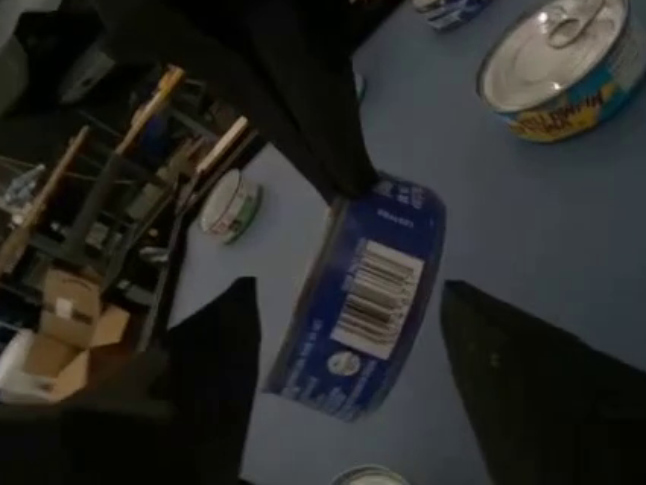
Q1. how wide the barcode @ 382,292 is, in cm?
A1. 1.7 cm.

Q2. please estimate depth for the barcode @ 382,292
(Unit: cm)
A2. 13.5 cm.

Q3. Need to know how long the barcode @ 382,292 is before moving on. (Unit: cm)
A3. 2.9 cm.

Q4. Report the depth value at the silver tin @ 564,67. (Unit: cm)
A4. 24.5 cm.

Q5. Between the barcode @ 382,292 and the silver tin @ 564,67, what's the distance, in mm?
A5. 180 mm.

